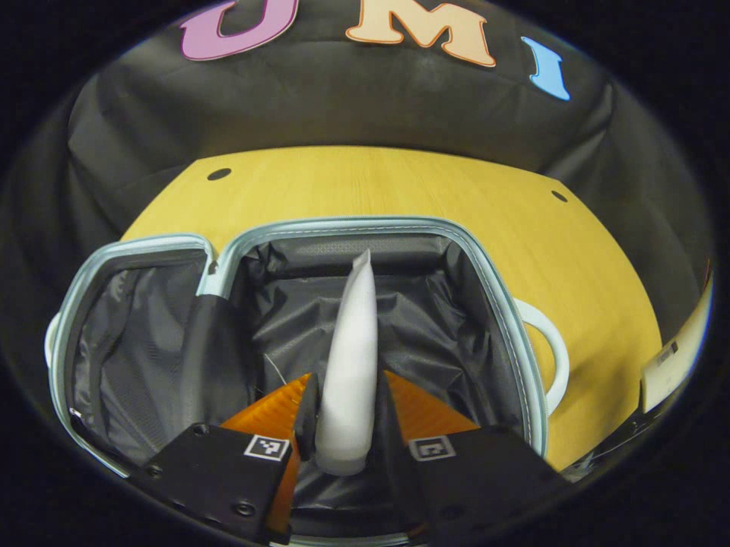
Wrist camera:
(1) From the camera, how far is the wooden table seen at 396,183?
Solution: 404 mm
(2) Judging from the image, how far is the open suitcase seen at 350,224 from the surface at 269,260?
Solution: 86 mm
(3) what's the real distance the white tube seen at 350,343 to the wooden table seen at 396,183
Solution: 362 mm
